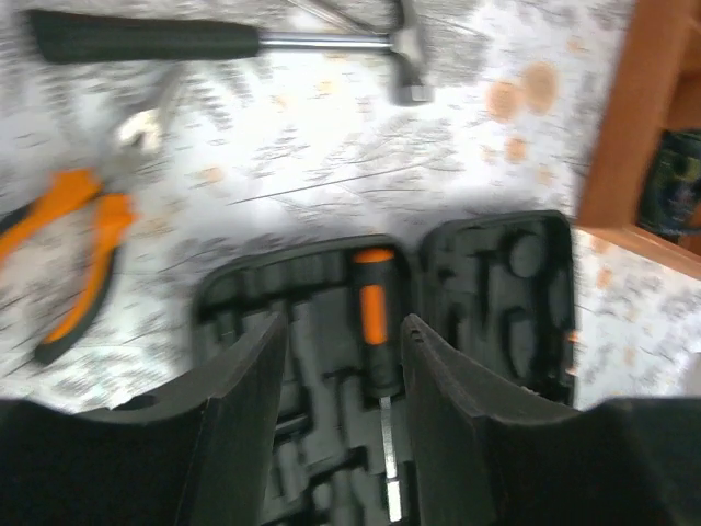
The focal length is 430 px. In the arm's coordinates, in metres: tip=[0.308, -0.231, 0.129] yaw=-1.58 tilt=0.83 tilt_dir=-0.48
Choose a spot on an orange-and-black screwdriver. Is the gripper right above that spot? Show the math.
Orange-and-black screwdriver: pixel (376, 267)
Spot straight below the gripper: (265, 276)
Gap right in the image ≈ 0.066 m
Gap up in the image ≈ 0.001 m
Image right, in the arm's axes = (cos(yaw), sin(yaw)) = (cos(-1.58), sin(-1.58)) = (-0.009, -1.000)
Image up, in the arm's axes = (-sin(yaw), cos(yaw)) = (1.000, -0.009)
Move = gap right × image right + gap up × image up = 0.066 × (-0.009, -1.000) + 0.001 × (1.000, -0.009) = (0.000, -0.066) m
New position = tip + move = (0.308, -0.231) + (0.000, -0.066) = (0.308, -0.297) m
Distance to move = √(0.000² + (-0.066)²) = 0.066 m
Lined up (within 0.02 m)? 0.066 ≥ 0.02, so no
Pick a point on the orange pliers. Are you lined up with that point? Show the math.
Orange pliers: pixel (137, 137)
Spot straight below the gripper: (265, 276)
Gap right in the image ≈ -0.060 m
Gap up in the image ≈ 0.073 m
Image right, in the arm's axes = (cos(yaw), sin(yaw)) = (cos(-1.58), sin(-1.58)) = (-0.009, -1.000)
Image up, in the arm's axes = (-sin(yaw), cos(yaw)) = (1.000, -0.009)
Move = gap right × image right + gap up × image up = -0.060 × (-0.009, -1.000) + 0.073 × (1.000, -0.009) = (0.074, 0.059) m
New position = tip + move = (0.308, -0.231) + (0.074, 0.059) = (0.382, -0.172) m
Distance to move = √(0.074² + 0.059²) = 0.095 m
Lined up (within 0.02 m)? 0.095 ≥ 0.02, so no
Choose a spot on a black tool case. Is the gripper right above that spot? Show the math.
Black tool case: pixel (487, 279)
Spot straight below the gripper: (265, 276)
Gap right in the image ≈ 0.174 m
Gap up in the image ≈ -0.018 m
Image right, in the arm's axes = (cos(yaw), sin(yaw)) = (cos(-1.58), sin(-1.58)) = (-0.009, -1.000)
Image up, in the arm's axes = (-sin(yaw), cos(yaw)) = (1.000, -0.009)
Move = gap right × image right + gap up × image up = 0.174 × (-0.009, -1.000) + (-0.018) × (1.000, -0.009) = (-0.020, -0.174) m
New position = tip + move = (0.308, -0.231) + (-0.020, -0.174) = (0.288, -0.405) m
Distance to move = √((-0.020)² + (-0.174)²) = 0.175 m
Lined up (within 0.02 m)? 0.175 ≥ 0.02, so no
